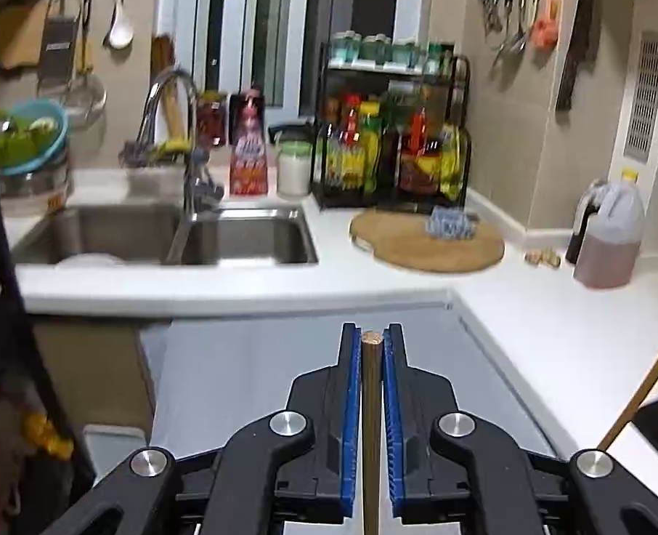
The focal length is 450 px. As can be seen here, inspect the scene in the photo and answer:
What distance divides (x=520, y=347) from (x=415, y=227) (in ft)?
1.478

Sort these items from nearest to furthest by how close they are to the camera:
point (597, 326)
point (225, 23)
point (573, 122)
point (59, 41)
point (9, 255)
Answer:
point (9, 255), point (597, 326), point (573, 122), point (59, 41), point (225, 23)

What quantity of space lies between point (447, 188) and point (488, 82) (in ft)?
1.037

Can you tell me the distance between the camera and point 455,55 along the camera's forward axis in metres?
1.104

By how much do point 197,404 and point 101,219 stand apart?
0.731m

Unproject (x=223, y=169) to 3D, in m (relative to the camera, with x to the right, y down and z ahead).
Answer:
(-0.306, -0.274, 1.231)

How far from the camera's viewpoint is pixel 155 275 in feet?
2.619

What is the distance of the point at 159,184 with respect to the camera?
3.979ft

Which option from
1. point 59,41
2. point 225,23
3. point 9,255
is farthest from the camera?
point 225,23

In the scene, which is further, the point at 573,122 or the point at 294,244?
the point at 294,244

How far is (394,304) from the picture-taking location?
2.696ft

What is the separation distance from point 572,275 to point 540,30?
0.535 meters

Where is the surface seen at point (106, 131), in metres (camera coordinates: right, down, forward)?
(-0.648, -0.369, 1.125)

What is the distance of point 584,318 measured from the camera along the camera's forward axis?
28.38 inches

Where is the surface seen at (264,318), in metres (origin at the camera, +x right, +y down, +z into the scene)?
(-0.114, 0.091, 0.782)

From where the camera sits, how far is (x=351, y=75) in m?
1.120

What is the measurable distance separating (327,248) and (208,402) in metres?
0.458

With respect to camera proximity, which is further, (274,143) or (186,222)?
(274,143)

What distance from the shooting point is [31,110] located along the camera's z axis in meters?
0.994

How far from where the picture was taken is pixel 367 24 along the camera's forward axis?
3.937 feet

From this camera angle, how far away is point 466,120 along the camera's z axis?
116.7 cm

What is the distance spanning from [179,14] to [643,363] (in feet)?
4.726

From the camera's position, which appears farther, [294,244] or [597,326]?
[294,244]
